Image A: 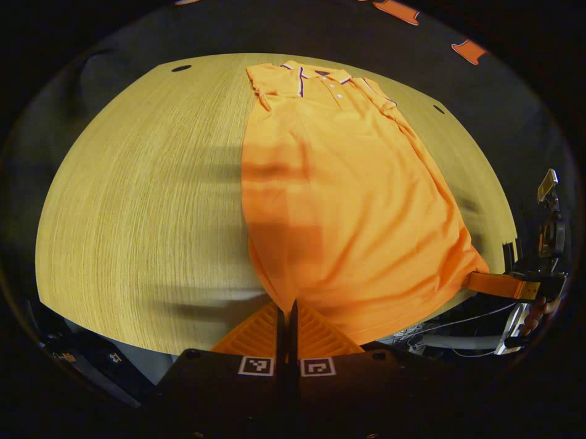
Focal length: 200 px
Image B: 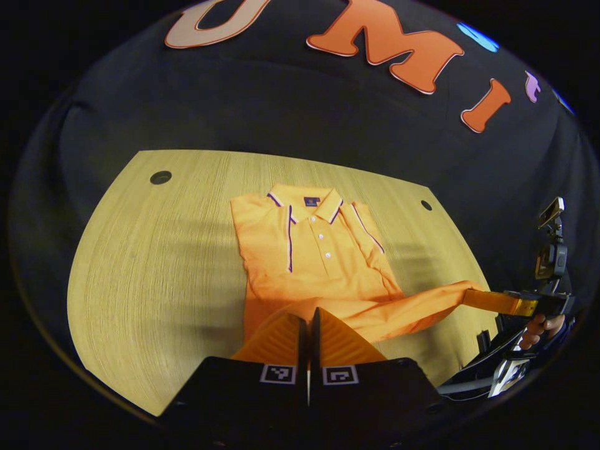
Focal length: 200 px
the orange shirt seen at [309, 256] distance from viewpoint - 36.7 cm
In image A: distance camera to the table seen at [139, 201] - 15.6 cm
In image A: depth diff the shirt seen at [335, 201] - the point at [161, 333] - 7.8 cm
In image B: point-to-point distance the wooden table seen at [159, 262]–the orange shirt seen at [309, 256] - 27.4 cm
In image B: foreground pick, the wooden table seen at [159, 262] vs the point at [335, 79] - the wooden table seen at [159, 262]
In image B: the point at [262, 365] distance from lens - 6.6 cm
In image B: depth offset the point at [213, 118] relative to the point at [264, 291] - 15.5 cm
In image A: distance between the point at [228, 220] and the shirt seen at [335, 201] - 10.5 cm
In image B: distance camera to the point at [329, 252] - 38.5 cm
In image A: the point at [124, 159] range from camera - 17.0 cm
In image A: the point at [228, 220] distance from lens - 16.8 cm
